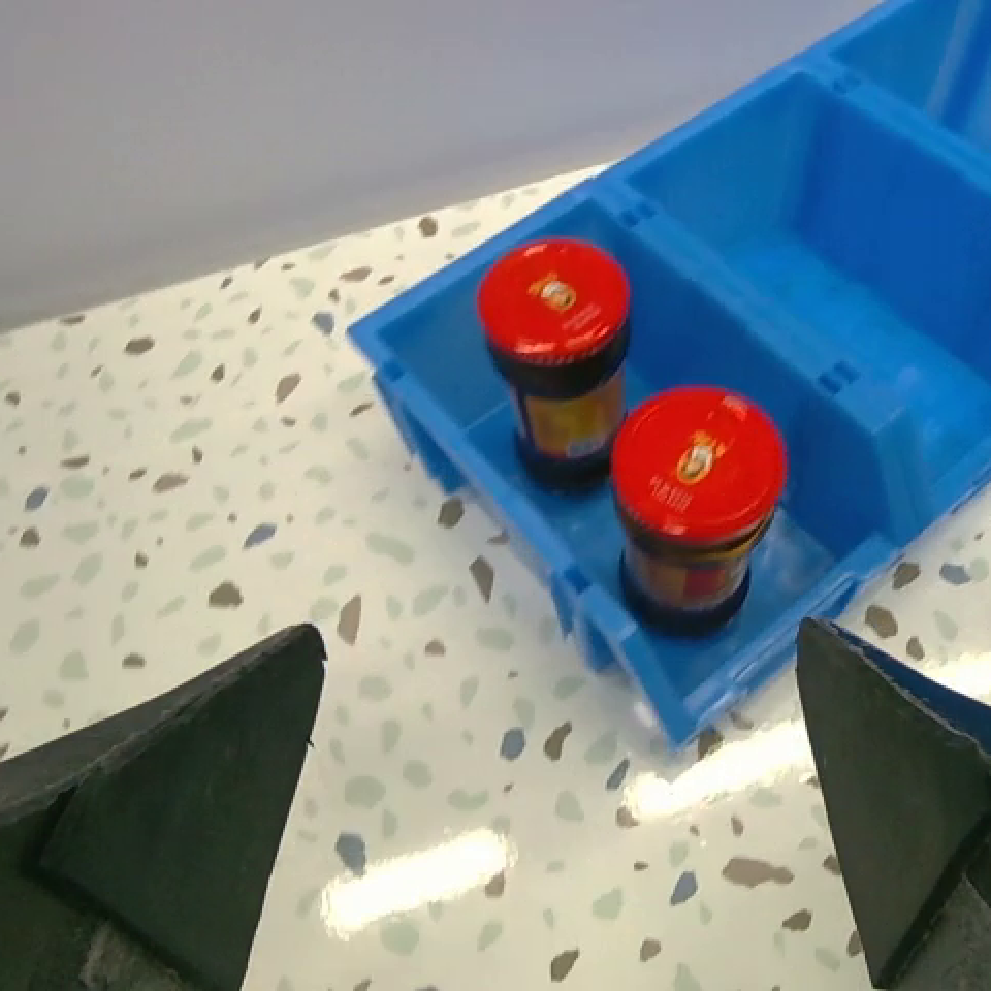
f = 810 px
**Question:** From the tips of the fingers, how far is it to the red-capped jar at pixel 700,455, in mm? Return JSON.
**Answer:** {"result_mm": 169}

